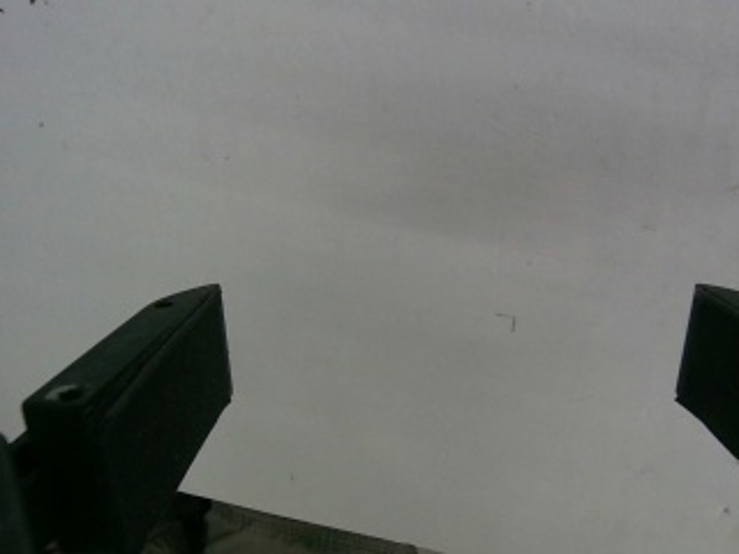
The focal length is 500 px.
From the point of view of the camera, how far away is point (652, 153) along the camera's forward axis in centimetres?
14.8

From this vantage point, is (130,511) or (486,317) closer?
(130,511)

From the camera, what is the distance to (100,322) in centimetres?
20.9

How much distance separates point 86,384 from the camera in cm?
6.6

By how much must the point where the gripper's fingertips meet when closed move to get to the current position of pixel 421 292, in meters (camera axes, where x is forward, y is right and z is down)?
(0.064, 0.001, -0.001)

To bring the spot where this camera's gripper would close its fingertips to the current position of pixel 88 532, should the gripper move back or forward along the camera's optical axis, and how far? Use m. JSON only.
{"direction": "back", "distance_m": 0.047}

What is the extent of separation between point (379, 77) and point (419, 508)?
16.0 cm

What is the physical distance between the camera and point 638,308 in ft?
0.523

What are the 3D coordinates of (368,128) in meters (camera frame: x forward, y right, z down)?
(0.167, 0.000, -0.049)

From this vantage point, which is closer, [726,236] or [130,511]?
[130,511]

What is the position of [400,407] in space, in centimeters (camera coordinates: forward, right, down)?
(18.7, 1.2, 4.9)

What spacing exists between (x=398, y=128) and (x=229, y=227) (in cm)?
7.1

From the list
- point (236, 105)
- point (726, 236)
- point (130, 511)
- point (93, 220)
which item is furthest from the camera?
point (93, 220)

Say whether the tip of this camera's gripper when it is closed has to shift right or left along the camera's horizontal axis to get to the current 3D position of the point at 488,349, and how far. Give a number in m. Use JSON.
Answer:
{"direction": "right", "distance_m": 0.025}

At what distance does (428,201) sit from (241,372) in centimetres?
9.9

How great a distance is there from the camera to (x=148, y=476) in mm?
72

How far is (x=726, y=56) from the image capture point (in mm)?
138

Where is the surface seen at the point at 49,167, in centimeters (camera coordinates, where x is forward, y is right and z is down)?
(19.9, -12.1, -4.2)

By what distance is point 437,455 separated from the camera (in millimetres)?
188

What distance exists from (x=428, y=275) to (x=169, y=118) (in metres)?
0.107

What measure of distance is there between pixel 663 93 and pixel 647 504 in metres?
0.141

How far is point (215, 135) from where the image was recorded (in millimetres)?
180

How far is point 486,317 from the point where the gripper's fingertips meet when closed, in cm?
6.5

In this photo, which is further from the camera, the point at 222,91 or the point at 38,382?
the point at 38,382

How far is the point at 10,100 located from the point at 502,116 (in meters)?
0.181

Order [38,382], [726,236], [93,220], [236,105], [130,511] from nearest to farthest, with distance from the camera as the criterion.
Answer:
[130,511]
[726,236]
[236,105]
[93,220]
[38,382]

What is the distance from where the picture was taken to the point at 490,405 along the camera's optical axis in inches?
7.03
